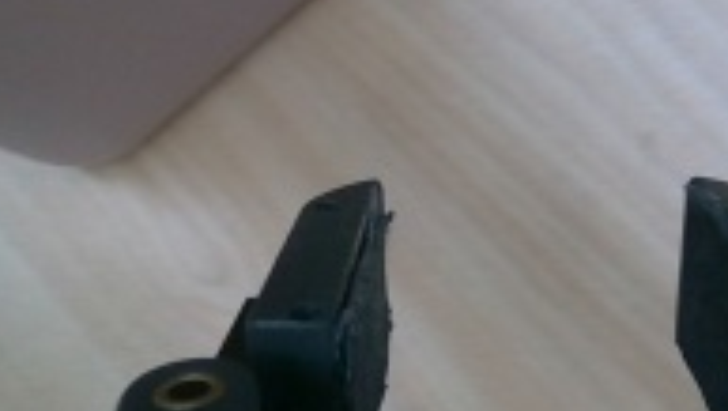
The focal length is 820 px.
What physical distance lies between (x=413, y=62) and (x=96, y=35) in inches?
3.18

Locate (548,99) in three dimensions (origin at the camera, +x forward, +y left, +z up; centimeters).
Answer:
(20.9, -4.8, 2.7)

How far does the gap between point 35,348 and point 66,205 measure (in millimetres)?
37

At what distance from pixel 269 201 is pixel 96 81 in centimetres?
5.3

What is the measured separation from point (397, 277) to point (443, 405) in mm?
33

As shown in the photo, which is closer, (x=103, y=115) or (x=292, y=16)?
(x=103, y=115)

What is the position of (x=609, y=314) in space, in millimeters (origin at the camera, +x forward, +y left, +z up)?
(199, -61, -27)

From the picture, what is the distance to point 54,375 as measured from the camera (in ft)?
0.710

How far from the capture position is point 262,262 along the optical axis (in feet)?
0.699

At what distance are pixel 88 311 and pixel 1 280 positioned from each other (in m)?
0.024

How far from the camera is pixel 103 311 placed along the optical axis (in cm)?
21.7

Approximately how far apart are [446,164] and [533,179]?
23 mm

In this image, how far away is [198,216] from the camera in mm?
217

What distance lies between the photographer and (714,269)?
91 mm

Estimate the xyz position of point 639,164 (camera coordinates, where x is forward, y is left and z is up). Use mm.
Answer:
(203, -71, 11)

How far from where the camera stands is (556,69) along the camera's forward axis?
21.0 cm

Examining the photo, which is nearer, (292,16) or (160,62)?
(160,62)

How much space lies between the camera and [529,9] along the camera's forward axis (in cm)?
21.3

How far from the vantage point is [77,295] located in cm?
21.9

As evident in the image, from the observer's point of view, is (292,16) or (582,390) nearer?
(582,390)

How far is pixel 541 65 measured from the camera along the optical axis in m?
0.210
